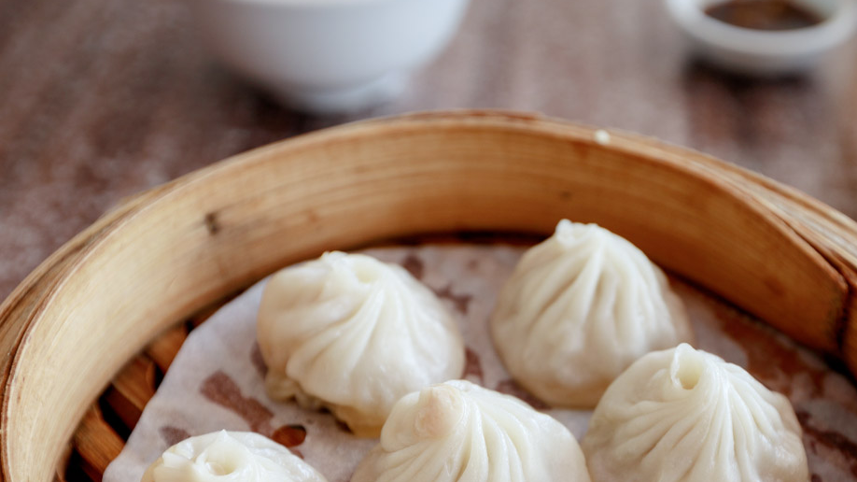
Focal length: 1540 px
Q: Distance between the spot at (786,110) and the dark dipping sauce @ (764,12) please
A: roughly 2 inches
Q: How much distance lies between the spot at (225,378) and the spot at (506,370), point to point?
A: roughly 3 inches
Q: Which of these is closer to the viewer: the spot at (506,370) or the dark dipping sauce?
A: the spot at (506,370)
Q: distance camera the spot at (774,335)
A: roughly 16 inches
